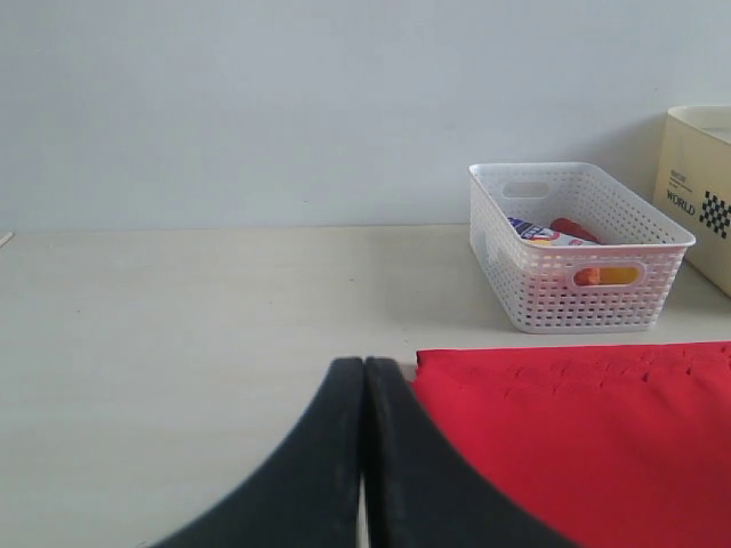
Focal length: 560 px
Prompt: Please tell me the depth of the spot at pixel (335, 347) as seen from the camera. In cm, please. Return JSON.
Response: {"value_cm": 46.7}

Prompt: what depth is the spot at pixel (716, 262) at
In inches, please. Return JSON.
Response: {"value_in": 21.6}

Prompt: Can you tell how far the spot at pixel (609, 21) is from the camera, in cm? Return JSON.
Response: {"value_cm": 58.3}

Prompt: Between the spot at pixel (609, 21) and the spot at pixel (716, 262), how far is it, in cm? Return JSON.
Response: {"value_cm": 26.4}

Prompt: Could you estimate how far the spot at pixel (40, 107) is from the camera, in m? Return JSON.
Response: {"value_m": 0.594}

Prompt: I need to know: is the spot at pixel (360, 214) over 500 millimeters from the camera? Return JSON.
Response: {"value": true}

